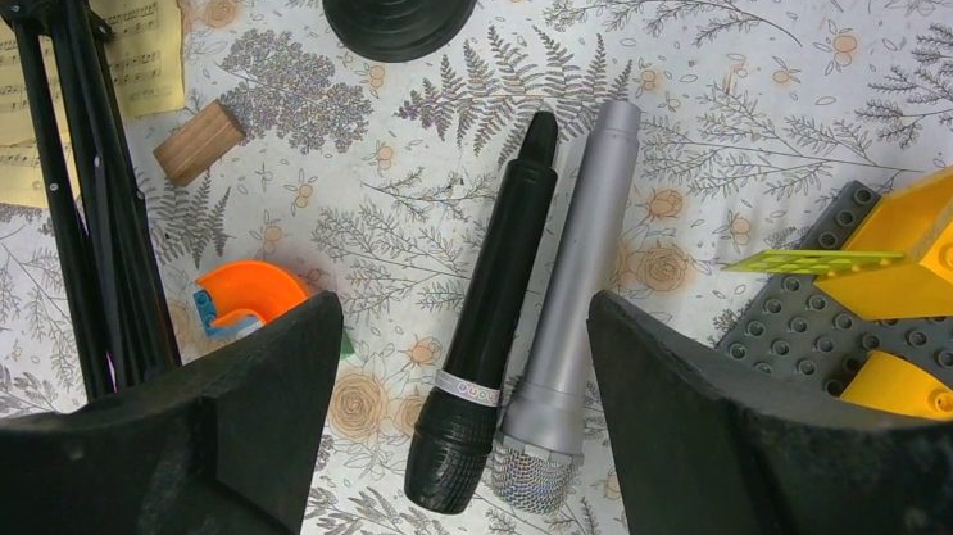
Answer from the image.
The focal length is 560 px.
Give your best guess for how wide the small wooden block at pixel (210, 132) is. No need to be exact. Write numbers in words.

Three centimetres.

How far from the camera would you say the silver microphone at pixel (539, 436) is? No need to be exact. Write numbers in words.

Twenty-eight centimetres.

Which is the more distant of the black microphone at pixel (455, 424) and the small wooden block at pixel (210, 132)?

The small wooden block.

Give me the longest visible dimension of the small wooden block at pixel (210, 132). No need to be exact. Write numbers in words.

Six centimetres.

